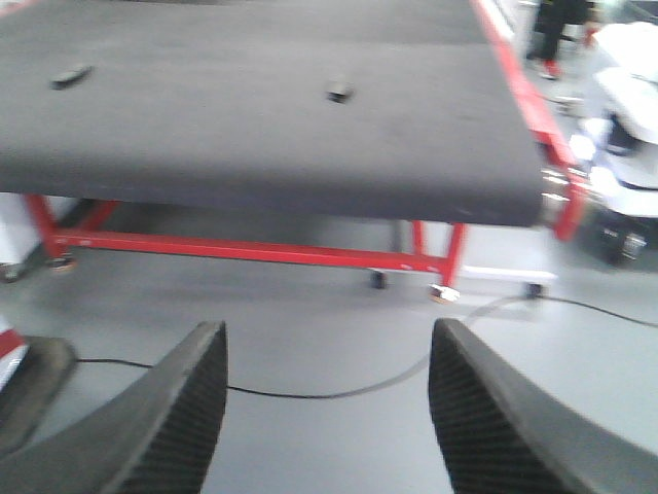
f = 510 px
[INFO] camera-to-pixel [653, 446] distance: 1.25m
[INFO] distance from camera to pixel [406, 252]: 1.80m
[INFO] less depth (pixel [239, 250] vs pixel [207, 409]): pixel [207, 409]
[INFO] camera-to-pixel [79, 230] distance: 1.72m
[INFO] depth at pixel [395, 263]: 1.60m
